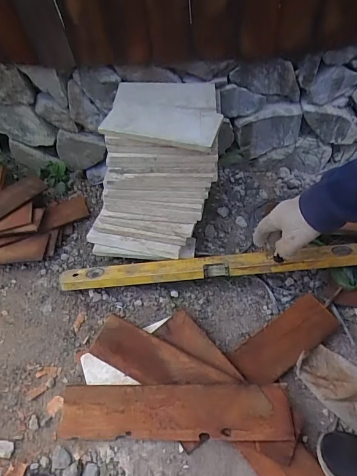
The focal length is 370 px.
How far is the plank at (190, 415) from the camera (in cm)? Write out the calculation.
Opposite edges: (62, 412), (291, 412)
Real size ~ 35.2 cm
Size in pixels = 291 - 62 = 229 px
Distance from the camera = focal length * real size / size in pixels = 370 * 35.2 / 229 = 56.9 cm
